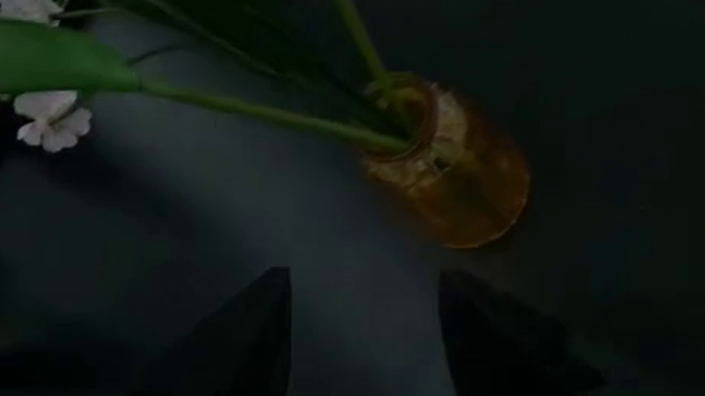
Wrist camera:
Q1. what is distance of the surface at (133, 125) to the camera
Report lengths in mm. Reply in plain English.
A1. Looks like 426 millimeters.

Q2. If you measured straight from the surface at (576, 282) to the surface at (281, 253) with a ruler, what would you get (mm)? Reply in plain English.
A2. 173 millimeters

Q3. Report the depth value at the surface at (576, 282). Report lengths in mm. Reply in plain English.
A3. I'd say 246 millimeters.

Q4. Which is closer to the camera if you compare the surface at (148, 248) and the surface at (281, 253)? Reply in plain English.
A4. It's the surface at (281, 253).

Q5. In terms of distance from the camera, does the surface at (611, 140) exceed the surface at (118, 369)? Return a boolean.
A5. false

Q6. What is the depth value of the surface at (536, 159) (mm)? Reply in plain English.
A6. The surface at (536, 159) sits about 268 millimeters away.

Q7. Can you estimate how far the surface at (118, 369) is from the surface at (148, 248) (mm)? Reply in plain English.
A7. Estimated: 93 millimeters.

